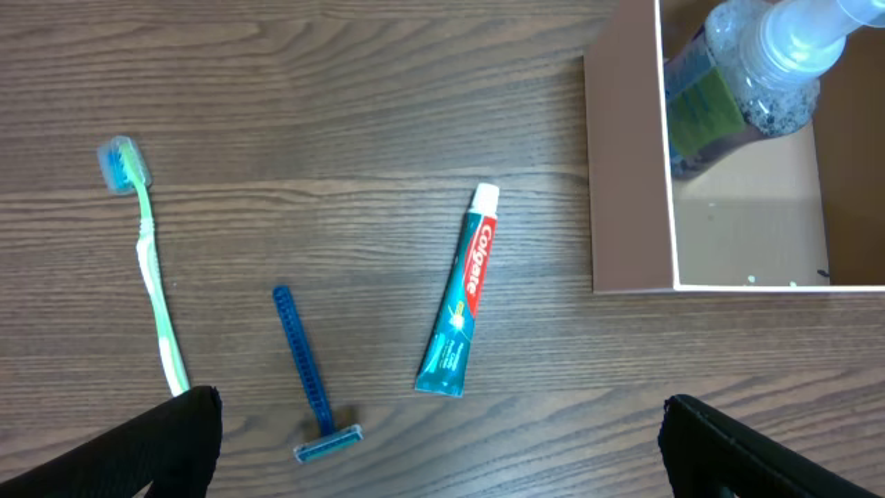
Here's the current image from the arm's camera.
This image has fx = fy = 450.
**Which of the toothpaste tube or the bottle at x=741, y=85 would a wiper moving upward from the image's bottom border reach sooner?**
the toothpaste tube

**A caption banner slides in from one edge of the photo. From which edge, bottom or top, must it come to cover the toothpaste tube before the bottle at x=741, y=85?**
bottom

**With x growing to the right, is centre_x minus the bottle at x=741, y=85's x greater than zero?**
no

**Which way would you flick the bottle at x=741, y=85, left or right from the camera's view, to shrink its gap to the toothpaste tube?**
left

